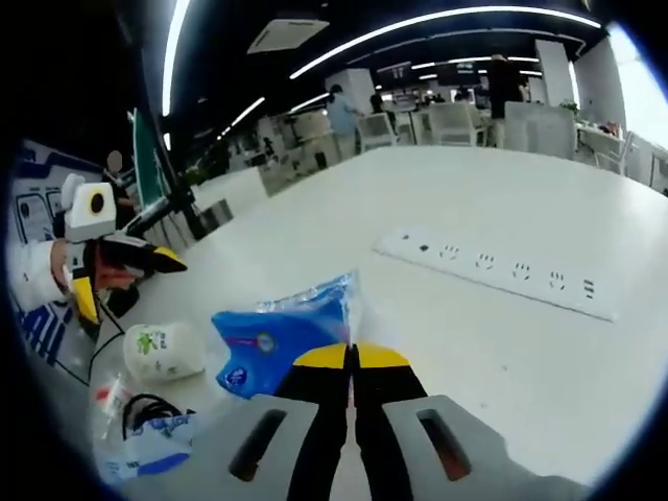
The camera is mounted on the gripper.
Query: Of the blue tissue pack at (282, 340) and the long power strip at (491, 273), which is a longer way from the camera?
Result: The long power strip is deeper.
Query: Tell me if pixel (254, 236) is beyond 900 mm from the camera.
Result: no
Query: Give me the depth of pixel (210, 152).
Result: 384.4 cm, roughly.
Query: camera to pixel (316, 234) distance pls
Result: Roughly 34.1 cm from the viewpoint.
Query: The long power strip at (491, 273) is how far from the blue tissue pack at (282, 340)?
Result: Best guess: 19.2 cm.
